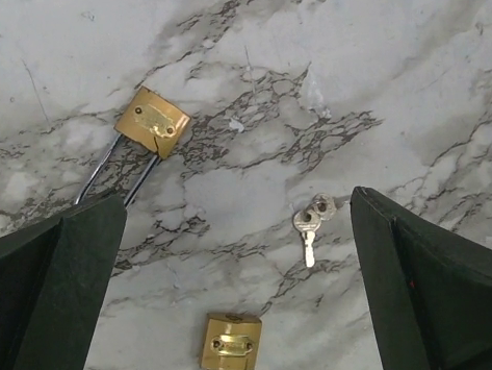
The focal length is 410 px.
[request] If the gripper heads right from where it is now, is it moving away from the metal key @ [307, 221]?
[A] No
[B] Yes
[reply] [A] No
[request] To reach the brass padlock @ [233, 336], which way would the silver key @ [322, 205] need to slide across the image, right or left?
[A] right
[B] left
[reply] [B] left
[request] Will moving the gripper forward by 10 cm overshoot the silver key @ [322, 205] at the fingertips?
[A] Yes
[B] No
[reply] [A] Yes
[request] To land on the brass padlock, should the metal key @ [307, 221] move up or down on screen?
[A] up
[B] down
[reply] [B] down
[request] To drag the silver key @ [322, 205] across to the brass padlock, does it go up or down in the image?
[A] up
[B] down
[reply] [B] down
